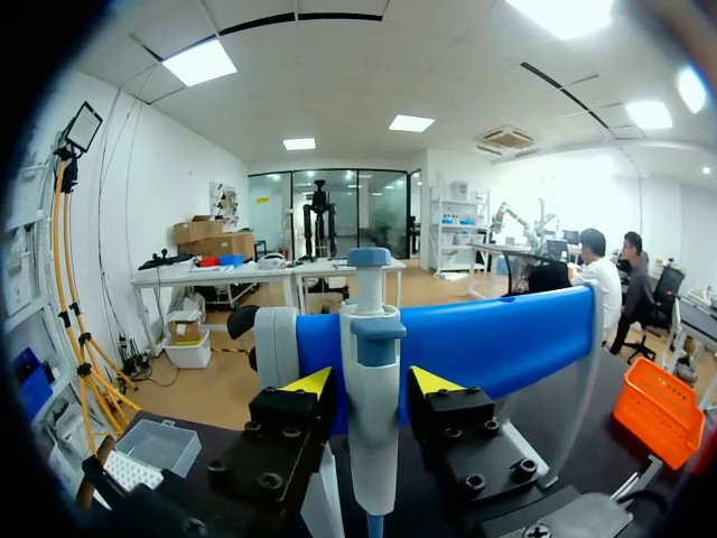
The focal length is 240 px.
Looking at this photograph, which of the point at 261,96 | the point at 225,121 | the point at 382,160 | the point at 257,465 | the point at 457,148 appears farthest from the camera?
the point at 382,160

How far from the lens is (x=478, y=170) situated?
4.275 m

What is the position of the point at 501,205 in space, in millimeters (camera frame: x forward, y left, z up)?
(2267, -1453, 836)

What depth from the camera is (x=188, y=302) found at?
6.750ft

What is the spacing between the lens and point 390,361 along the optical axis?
8.4 cm

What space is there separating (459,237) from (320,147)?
334.0 cm

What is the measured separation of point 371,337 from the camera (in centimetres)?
8.1

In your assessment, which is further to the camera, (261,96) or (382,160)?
(382,160)

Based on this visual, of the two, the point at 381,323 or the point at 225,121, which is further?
the point at 225,121

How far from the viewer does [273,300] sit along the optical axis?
122.49 inches

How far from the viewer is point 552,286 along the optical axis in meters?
0.934

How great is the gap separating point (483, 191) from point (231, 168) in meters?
5.256

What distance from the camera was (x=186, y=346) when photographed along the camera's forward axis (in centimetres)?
137.5

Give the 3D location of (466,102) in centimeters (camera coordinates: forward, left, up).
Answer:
(215.6, -119.0, 221.2)

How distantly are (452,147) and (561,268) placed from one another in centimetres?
417.8

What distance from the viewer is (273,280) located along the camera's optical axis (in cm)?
152.6

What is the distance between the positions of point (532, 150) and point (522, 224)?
2.404 metres
